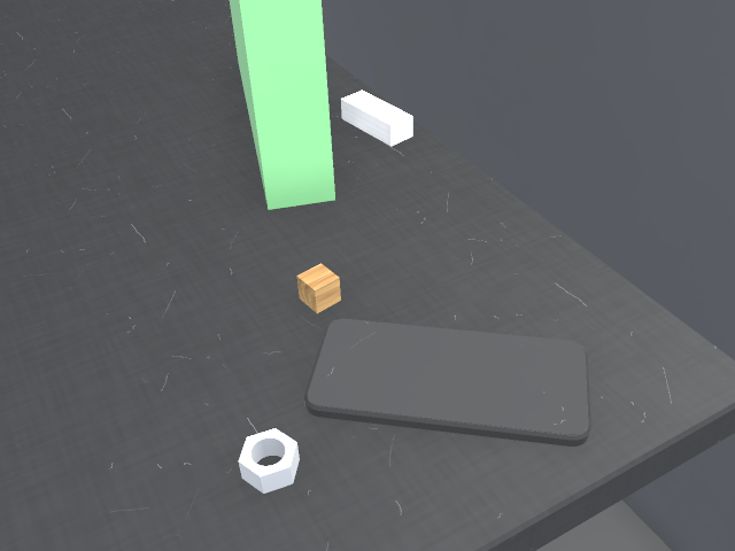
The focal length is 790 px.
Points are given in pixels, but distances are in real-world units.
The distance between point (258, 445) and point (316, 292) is 11.1 cm.
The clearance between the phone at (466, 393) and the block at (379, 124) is 21.1 cm.
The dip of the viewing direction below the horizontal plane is 39°.
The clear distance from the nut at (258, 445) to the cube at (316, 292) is 10.1 cm.
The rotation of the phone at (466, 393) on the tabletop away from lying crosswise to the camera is 10°.
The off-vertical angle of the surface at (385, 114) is 89°.
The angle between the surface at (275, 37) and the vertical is 0°.
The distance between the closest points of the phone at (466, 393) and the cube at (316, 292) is 1.7 cm.
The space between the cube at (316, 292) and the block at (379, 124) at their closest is 17.7 cm.
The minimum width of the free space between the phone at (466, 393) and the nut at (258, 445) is 2.5 cm.
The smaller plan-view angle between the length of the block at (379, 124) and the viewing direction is 38°.
